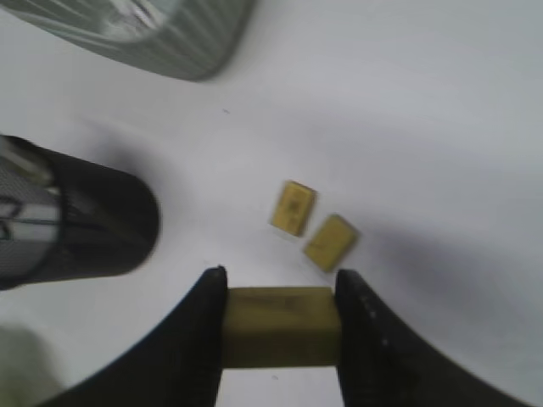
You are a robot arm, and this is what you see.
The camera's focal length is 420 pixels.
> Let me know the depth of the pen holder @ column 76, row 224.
229 mm
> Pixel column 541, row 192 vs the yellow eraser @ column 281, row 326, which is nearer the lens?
the yellow eraser @ column 281, row 326
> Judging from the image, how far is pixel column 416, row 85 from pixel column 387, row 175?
62 mm
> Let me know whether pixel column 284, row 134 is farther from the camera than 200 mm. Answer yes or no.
yes
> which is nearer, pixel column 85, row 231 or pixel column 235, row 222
pixel column 85, row 231
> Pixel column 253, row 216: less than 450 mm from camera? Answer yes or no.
yes
